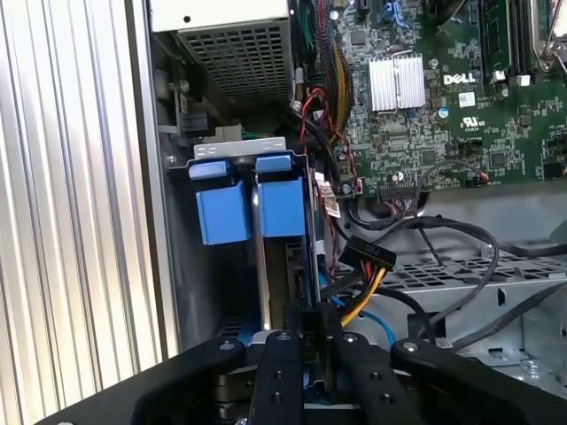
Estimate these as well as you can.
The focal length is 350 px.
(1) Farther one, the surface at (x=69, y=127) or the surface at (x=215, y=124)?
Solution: the surface at (x=69, y=127)
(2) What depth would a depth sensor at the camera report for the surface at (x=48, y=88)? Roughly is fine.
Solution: 33 centimeters
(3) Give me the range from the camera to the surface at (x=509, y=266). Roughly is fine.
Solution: 26 centimeters
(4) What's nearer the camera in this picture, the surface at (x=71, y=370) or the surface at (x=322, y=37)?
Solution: the surface at (x=322, y=37)
